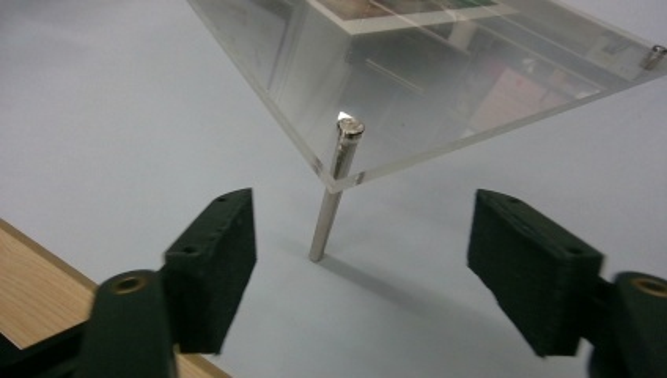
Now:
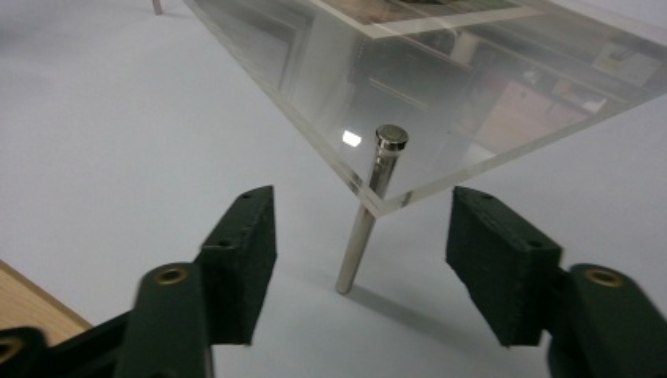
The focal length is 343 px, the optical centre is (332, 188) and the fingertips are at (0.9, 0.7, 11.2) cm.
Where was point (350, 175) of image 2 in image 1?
[313, 158]
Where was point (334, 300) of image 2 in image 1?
[306, 266]
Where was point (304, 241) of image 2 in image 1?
[282, 215]
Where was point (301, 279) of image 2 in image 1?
[275, 246]
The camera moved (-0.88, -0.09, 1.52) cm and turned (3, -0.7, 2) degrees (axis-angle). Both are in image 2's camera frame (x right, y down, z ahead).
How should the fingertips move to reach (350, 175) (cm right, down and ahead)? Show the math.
Match in image 1: (313, 158)
Lens distortion: small
Without the rotation = (313, 158) rotated by (-3, 0.7, -2) degrees = (317, 177)
Shift in x = 317 − 350 = -33 px
Pixels from centre = 317 − 332 = -15 px
Depth = (focal length × move right − pixels from centre × move ahead) / shift = (343 × (-0.88) − (-15) × 1.52) / (-33) = (-301.84 − (-22.8)) / (-33) = -279.04 / (-33) = 8.5 cm
Right of the camera = (x − centre x) × depth / focal length = (350 − 332) × 8.5 / 343 = 0.4 cm
Down from the camera = (y − centre y) × depth / focal length = (175 − 188) × 8.5 / 343 = -0.3 cm
From the fingertips = (right, down, depth) − fingertips = (0.4, -0.3, 8.5) − (0.9, 0.7, 11.2) = (-0.5, -1.0, -2.7) cm
Between the fingers? maybe
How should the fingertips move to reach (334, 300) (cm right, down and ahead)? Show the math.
Match in image 1: (306, 266)
Lens distortion: small
Without the rotation = (306, 266) rotated by (-3, 0.7, -2) degrees = (313, 286)
Shift in x = 313 − 334 = -21 px
Pixels from centre = 313 − 332 = -19 px
Depth = (focal length × move right − pixels from centre × move ahead) / shift = (343 × (-0.88) − (-19) × 1.52) / (-21) = (-301.84 − (-28.88)) / (-21) = -272.96 / (-21) = 13.0 cm
Right of the camera = (x − centre x) × depth / focal length = (334 − 332) × 13.0 / 343 = 0.1 cm
Down from the camera = (y − centre y) × depth / focal length = (300 − 188) × 13.0 / 343 = 4.2 cm
From the fingertips = (right, down, depth) − fingertips = (0.1, 4.2, 13.0) − (0.9, 0.7, 11.2) = (-0.8, 3.5, 1.8) cm
Between the fingers? no
